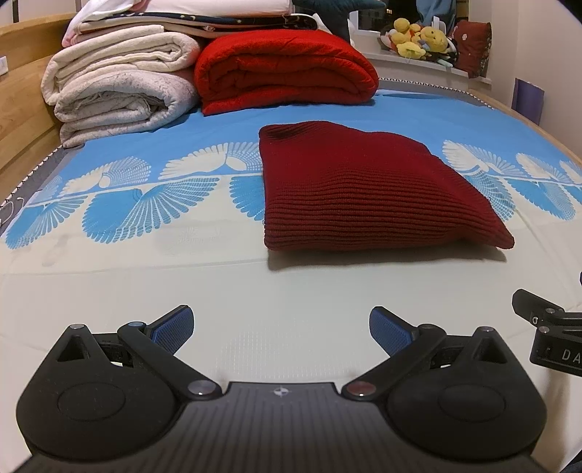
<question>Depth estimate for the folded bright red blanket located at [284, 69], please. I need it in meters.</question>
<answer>0.665</answer>
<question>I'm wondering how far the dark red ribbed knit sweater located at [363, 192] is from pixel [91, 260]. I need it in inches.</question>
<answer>14.8</answer>
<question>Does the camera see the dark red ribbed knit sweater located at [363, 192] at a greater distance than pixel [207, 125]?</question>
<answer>no</answer>
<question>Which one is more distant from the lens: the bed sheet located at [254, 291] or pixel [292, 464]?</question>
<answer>bed sheet located at [254, 291]</answer>
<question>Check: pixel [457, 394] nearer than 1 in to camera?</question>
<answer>no</answer>
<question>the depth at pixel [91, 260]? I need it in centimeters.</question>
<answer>32.3</answer>
